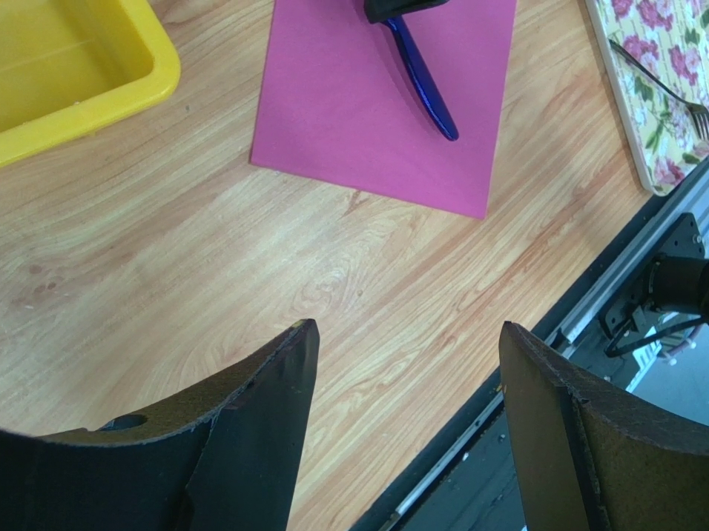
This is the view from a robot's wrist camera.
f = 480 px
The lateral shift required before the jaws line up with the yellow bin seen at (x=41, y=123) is 0.160 m to the left.
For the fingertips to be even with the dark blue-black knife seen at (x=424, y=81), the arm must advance 0.265 m.
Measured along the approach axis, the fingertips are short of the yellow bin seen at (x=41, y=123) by 0.098 m.
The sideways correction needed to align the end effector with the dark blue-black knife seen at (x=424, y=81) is 0.009 m to the right.
